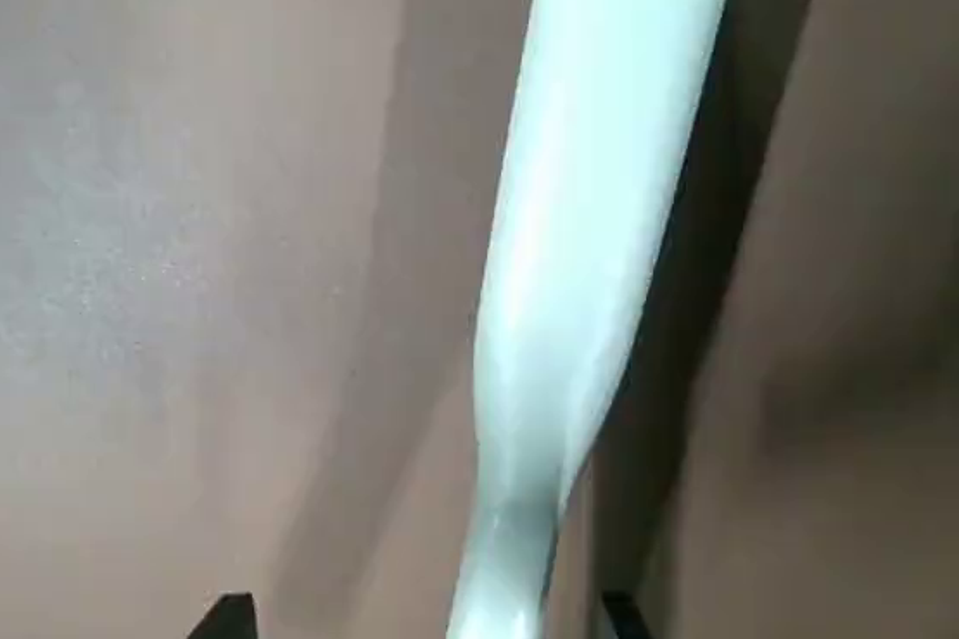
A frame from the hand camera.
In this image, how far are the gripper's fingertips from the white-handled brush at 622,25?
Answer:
0.133m.
